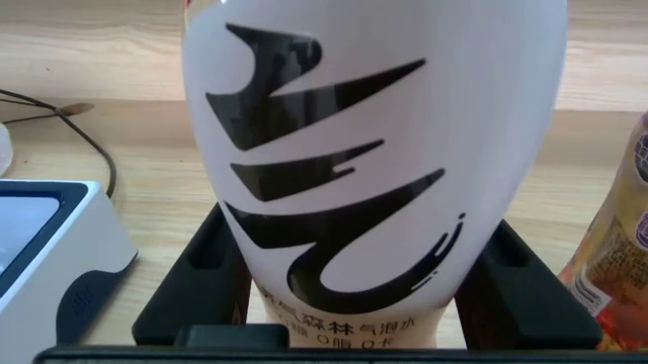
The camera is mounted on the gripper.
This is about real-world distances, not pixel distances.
Find the distance between the point at x=69, y=286 and the point at x=594, y=297. A rough figure will do. Write numbers in words. Answer: Twenty-five centimetres.
Calculate the distance from the point at x=87, y=40 to the point at x=87, y=93. A rough figure will do. Write numbers in words. Answer: Eight centimetres.
Which is further off, the point at x=87, y=93 or the point at x=101, y=203? Answer: The point at x=87, y=93.
Depth-wise, which is further back, the point at x=188, y=176 or the point at x=69, y=286? Answer: The point at x=188, y=176.
Quick one: depth of the point at x=185, y=133? A rough figure will do. Write numbers in words. Answer: Forty-one centimetres.
